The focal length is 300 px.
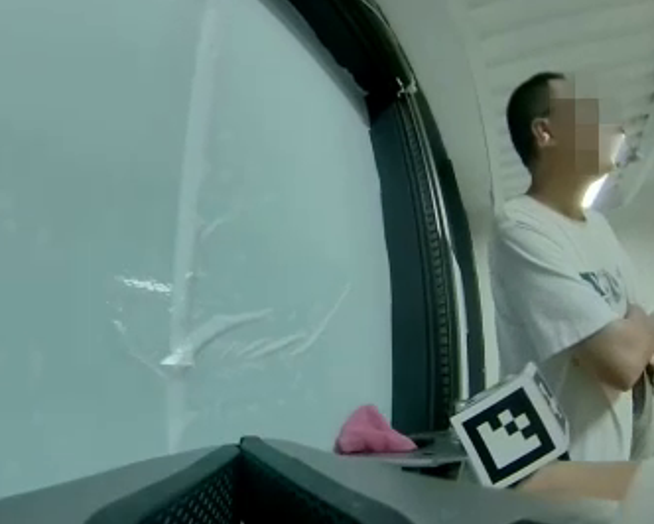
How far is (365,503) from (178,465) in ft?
0.19

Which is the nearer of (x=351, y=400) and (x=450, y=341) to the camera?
(x=351, y=400)

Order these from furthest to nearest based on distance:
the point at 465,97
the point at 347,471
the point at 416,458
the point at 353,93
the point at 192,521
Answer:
the point at 465,97 > the point at 353,93 > the point at 416,458 > the point at 347,471 > the point at 192,521

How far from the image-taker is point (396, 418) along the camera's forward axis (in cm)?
43.9

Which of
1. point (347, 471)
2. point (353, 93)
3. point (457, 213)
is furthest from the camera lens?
point (457, 213)

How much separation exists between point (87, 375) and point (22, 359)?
31mm

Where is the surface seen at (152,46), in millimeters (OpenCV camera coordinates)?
(-114, -165, 171)

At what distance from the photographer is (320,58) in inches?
19.07

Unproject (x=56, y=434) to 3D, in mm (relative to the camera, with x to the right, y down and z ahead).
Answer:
(-110, 73, 77)

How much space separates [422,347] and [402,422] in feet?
0.39

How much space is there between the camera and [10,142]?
0.273 ft

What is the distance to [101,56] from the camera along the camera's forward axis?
0.435ft

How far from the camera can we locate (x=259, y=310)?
0.707ft

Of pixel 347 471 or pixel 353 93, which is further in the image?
pixel 353 93

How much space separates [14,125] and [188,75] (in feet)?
0.47

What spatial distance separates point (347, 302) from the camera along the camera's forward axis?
1.174ft

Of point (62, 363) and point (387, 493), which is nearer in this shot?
point (387, 493)

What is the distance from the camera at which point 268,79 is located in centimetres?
30.6

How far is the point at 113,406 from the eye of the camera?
4.12 inches

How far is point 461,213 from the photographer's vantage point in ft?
8.90

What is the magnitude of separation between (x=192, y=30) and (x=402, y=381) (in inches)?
20.22

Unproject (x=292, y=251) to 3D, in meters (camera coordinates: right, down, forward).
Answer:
(-0.031, -0.010, 0.273)

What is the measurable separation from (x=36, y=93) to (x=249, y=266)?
0.17 metres
